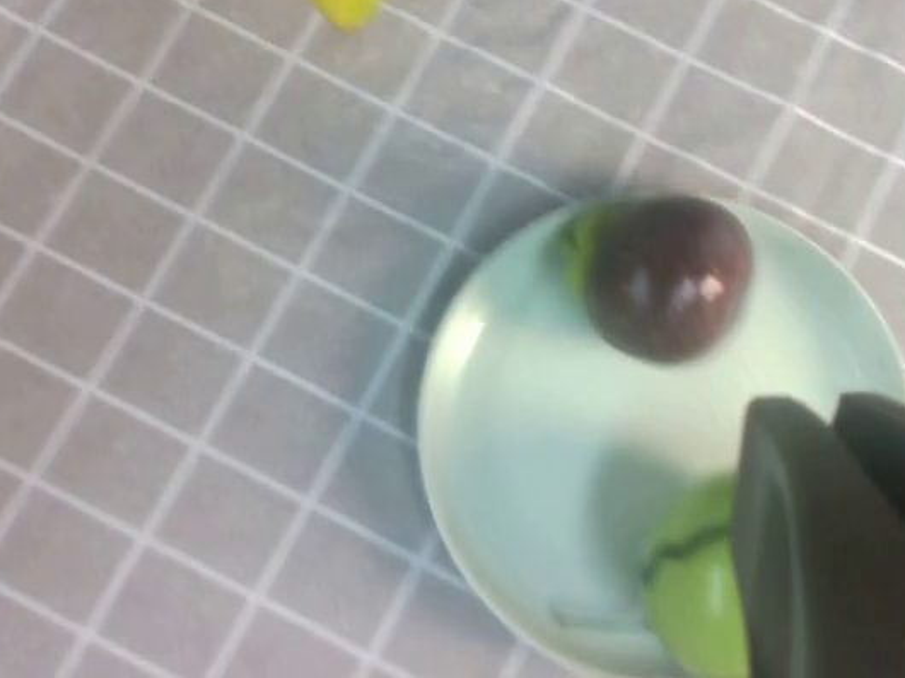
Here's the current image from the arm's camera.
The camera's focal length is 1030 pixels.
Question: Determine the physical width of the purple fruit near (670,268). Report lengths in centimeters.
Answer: About 6.0 cm

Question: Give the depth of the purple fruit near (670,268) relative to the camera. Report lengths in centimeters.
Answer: About 37.3 cm

